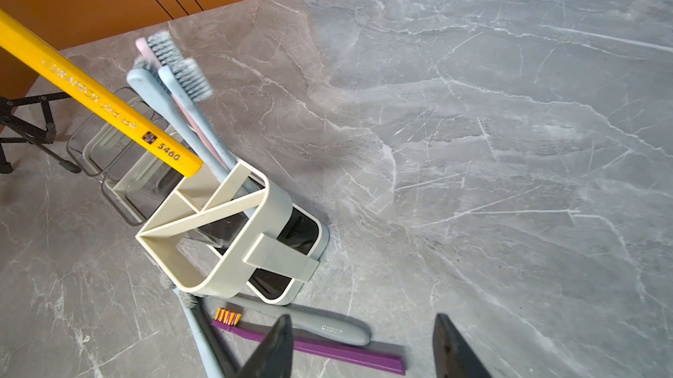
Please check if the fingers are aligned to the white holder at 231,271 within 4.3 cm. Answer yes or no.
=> No
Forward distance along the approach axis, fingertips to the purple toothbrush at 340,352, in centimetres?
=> 8.0 cm
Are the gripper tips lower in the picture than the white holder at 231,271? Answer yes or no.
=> Yes
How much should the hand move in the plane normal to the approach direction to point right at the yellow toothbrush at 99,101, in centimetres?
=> 13.3 cm left, then 5.3 cm up
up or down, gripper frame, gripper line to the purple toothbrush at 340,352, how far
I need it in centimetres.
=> 13.8 cm down
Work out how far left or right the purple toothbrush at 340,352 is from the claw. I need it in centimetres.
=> 1.9 cm left
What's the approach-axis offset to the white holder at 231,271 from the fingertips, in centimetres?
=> 7.0 cm
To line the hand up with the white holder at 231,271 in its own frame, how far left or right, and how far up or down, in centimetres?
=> 8.5 cm left, then 4.7 cm down
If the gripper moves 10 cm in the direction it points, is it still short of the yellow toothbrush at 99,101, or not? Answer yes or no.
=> No
